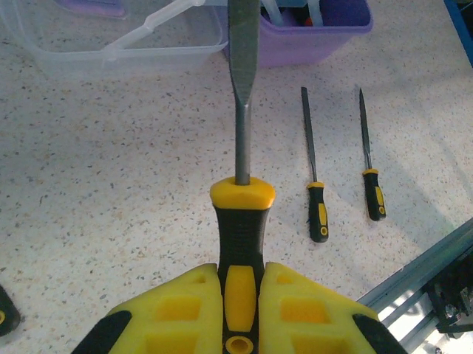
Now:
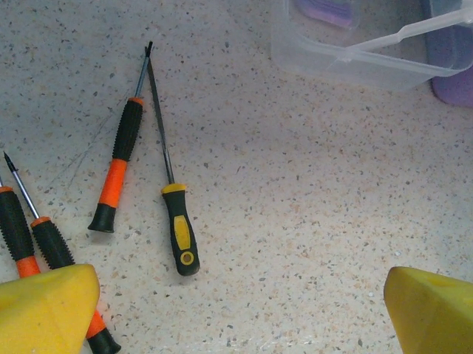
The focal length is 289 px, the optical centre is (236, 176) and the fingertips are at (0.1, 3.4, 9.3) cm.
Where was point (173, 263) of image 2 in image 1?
out of view
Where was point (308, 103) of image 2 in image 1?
[102, 107]
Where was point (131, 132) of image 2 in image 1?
out of view
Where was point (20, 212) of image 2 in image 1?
out of view
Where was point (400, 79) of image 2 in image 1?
[184, 61]
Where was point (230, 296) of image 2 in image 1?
[73, 327]
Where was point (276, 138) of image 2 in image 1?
[76, 154]
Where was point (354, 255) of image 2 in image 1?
[191, 236]
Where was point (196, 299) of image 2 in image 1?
[33, 348]
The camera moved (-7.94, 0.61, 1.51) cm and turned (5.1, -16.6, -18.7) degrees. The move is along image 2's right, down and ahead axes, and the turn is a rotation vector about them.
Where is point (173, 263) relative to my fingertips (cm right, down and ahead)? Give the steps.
Same point in image 1: out of view, so can't triangulate
Depth ≈ 19.5 cm
Right of the camera = (x − centre x) × depth ÷ focal length = (173 − 236) × 19.5 ÷ 289 = -4.3 cm
Down from the camera = (y − centre y) × depth ÷ focal length = (263 − 176) × 19.5 ÷ 289 = 5.9 cm
From the fingertips = (right, down, depth) − fingertips = (-4.3, 5.9, 19.5) − (0.1, 3.4, 9.3) = (-4.4, 2.5, 10.2) cm
Between the fingers? no
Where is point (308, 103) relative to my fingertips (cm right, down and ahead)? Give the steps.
Same point in image 1: (102, 107)
Lens distortion: small
Corrected for the turn = (102, 107) rotated by (-5.1, 16.6, 18.7) degrees = (216, 115)
Shift in x = 216 − 308 = -92 px
Pixels from centre = 216 − 236 = -20 px
Depth = (focal length × move right − pixels from centre × move ahead) ÷ shift = (289 × (-7.94) − (-20) × 1.51) ÷ (-92) = (-2294.66 − (-30.2)) ÷ (-92) = -2264.46 ÷ (-92) = 24.6 cm
Right of the camera = (x − centre x) × depth ÷ focal length = (308 − 236) × 24.6 ÷ 289 = 6.1 cm
Down from the camera = (y − centre y) × depth ÷ focal length = (103 − 176) × 24.6 ÷ 289 = -6.2 cm
From the fingertips = (right, down, depth) − fingertips = (6.1, -6.2, 24.6) − (0.1, 3.4, 9.3) = (6.0, -9.6, 15.3) cm
Between the fingers? no
